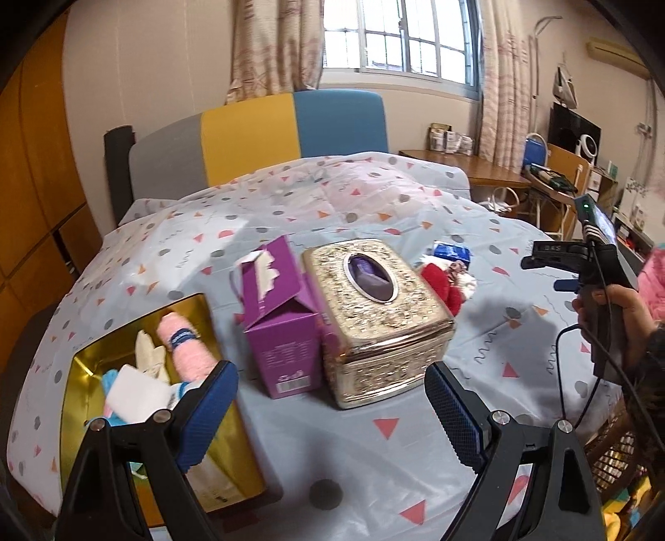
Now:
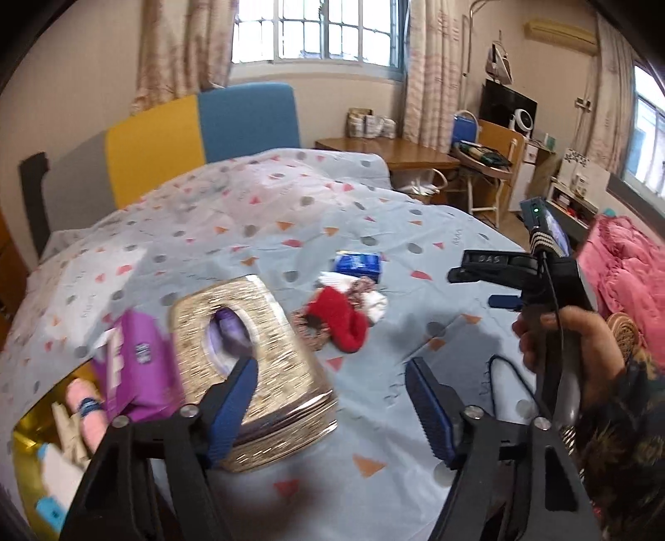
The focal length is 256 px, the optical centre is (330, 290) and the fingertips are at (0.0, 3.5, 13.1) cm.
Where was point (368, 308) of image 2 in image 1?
[462, 286]
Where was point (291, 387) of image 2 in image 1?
[424, 312]
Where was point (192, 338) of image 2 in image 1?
[334, 272]
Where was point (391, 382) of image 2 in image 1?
[479, 346]
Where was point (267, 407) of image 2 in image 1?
[407, 323]
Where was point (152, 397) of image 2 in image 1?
[308, 302]
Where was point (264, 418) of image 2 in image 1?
[405, 330]
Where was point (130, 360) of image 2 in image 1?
[287, 272]
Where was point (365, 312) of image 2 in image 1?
[459, 288]
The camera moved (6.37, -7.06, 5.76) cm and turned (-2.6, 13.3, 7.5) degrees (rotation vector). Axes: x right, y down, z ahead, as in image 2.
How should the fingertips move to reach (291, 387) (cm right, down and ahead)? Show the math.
In image 1: (424, 312)
Lens distortion: small
Corrected for the turn = (424, 312) rotated by (2.6, -13.3, -7.5) degrees = (362, 291)
Disparity in y = 291 - 387 = -96 px
Pixels from centre = 291 - 290 = 1 px
Depth = (focal length * move down - pixels from centre * move ahead) / disparity = (256 * (-7.06) - 1 * 5.76) / (-96) = (-1807.36 - 5.76) / (-96) = -1813.12 / (-96) = 18.9 cm
Right of the camera: about -3.1 cm
Down from the camera: about 7.6 cm
Offset = (right, down, depth) - fingertips = (-3.1, 7.6, 18.9) - (0.0, 3.5, 13.1) = (-3.1, 4.1, 5.8) cm
Between the fingers? no
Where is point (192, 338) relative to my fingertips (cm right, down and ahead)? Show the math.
In image 1: (334, 272)
Lens distortion: too large to triangulate
Depth: about 20.4 cm
Right of the camera: about -12.4 cm
Down from the camera: about 4.3 cm
Offset = (right, down, depth) - fingertips = (-12.4, 4.3, 20.4) - (0.0, 3.5, 13.1) = (-12.4, 0.8, 7.3) cm
Between the fingers? no
